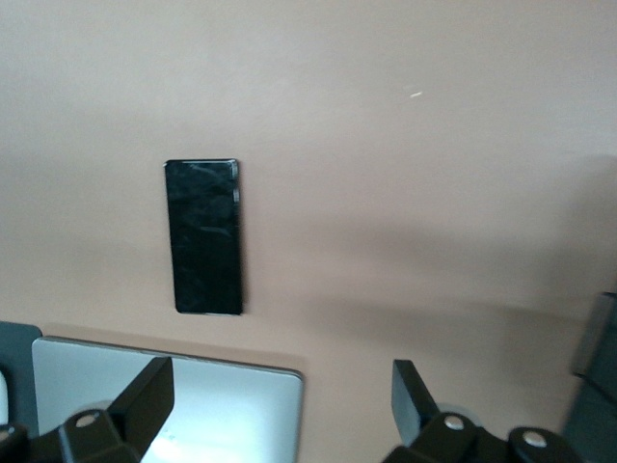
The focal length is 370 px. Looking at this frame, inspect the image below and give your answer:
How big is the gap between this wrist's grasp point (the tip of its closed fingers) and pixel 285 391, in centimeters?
26.1

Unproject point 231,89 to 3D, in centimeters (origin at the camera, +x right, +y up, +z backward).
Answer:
(-7.4, 13.5, -34.8)

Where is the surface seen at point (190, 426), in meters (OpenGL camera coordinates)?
(-0.138, -0.222, -0.423)

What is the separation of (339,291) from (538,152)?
22.5 cm

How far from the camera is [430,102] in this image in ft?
1.098

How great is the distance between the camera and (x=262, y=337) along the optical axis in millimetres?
400

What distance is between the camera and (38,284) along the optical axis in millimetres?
412

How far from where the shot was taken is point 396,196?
355 mm

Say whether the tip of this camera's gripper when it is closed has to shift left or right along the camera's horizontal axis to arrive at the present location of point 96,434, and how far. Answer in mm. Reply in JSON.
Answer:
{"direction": "left", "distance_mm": 46}

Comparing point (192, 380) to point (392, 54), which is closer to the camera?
point (392, 54)

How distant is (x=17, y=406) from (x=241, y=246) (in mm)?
354

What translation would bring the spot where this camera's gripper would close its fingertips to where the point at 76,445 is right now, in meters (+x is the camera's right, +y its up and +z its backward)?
(-0.049, 0.006, 0.069)

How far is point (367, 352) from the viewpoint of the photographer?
0.392 m

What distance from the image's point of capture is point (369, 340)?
1.276 feet

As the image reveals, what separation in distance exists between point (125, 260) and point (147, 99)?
168mm

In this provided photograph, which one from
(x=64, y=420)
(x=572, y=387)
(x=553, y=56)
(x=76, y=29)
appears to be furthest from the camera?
(x=64, y=420)

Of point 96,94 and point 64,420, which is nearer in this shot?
point 96,94

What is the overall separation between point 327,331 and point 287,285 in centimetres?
6.5

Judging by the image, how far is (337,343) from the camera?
15.47 inches

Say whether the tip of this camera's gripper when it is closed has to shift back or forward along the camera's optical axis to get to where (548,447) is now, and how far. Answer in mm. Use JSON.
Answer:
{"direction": "back", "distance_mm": 71}

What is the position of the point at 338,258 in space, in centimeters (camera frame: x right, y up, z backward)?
(2.8, -2.5, -37.3)

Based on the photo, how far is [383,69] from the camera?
332 millimetres

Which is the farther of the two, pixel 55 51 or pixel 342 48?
pixel 55 51

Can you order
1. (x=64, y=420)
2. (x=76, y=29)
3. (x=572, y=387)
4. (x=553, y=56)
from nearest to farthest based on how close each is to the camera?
(x=553, y=56) < (x=76, y=29) < (x=572, y=387) < (x=64, y=420)

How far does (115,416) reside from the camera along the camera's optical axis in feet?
0.369

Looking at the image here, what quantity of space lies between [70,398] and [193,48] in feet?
1.366

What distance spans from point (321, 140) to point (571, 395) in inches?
14.35
